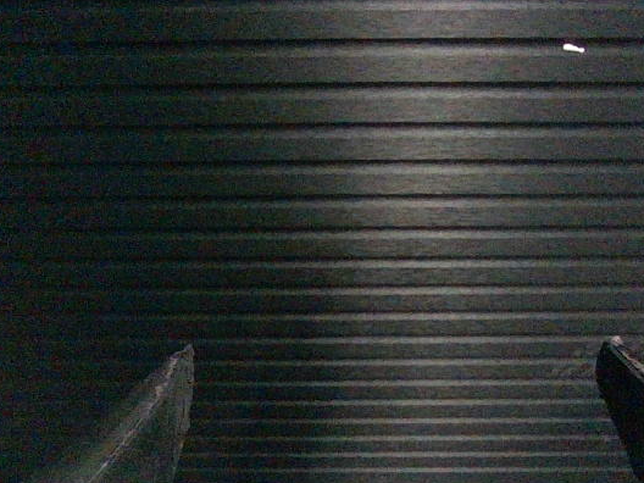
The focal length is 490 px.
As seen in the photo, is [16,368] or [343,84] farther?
[16,368]

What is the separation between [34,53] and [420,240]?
0.792 feet

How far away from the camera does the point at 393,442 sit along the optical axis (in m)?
0.417

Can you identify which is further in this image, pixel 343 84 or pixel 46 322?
pixel 46 322

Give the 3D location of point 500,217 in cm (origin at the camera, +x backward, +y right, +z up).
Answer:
(-30.6, 11.3, 1.5)

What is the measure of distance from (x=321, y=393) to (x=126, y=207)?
0.664 ft

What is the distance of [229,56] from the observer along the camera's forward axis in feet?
0.877

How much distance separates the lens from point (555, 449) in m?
0.411

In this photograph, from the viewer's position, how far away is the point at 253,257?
32.8 centimetres

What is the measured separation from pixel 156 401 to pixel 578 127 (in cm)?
27.8

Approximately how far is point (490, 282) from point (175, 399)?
0.281m

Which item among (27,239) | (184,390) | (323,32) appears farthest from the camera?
(27,239)

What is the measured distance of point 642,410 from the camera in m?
0.080

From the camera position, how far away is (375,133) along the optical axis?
283 millimetres

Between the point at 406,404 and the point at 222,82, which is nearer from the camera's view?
the point at 222,82

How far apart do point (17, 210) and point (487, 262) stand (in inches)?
11.85

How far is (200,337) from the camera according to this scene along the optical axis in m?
0.359

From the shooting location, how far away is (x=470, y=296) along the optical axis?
33.9cm

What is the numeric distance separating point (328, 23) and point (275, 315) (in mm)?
193

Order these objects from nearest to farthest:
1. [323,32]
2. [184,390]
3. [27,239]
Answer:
[184,390], [323,32], [27,239]

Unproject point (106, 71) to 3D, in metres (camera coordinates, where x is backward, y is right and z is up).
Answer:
(-0.275, -0.116, 0.092)

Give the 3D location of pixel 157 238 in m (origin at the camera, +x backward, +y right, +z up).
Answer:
(-0.322, -0.104, 0.002)

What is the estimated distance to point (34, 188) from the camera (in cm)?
30.9
